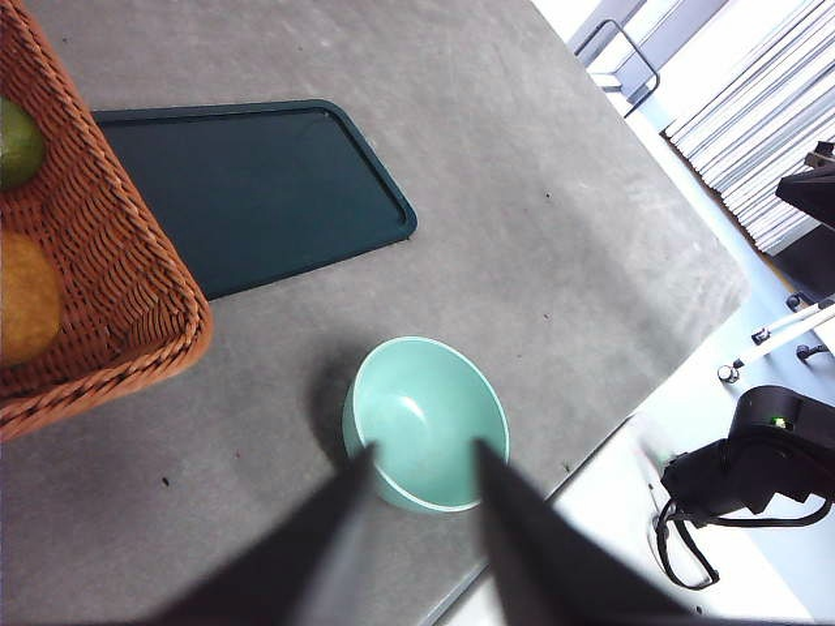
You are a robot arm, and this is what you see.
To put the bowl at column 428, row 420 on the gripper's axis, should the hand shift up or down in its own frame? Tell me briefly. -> Shift down.
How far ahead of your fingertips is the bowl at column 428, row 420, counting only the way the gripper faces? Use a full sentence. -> Along where the gripper points, the separation between its tips and the bowl at column 428, row 420 is 11.0 inches.
